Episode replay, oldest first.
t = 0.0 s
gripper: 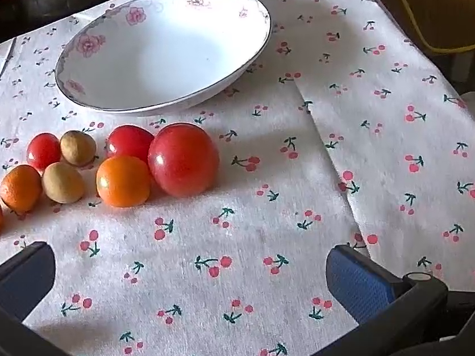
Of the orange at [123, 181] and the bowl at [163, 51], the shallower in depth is the orange.
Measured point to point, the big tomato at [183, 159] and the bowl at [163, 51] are 16.1 centimetres apart.
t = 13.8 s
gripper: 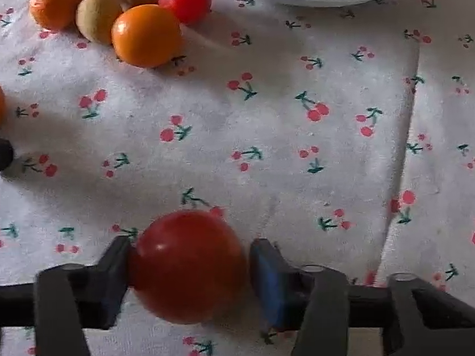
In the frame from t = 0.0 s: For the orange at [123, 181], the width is 3.4 centimetres.
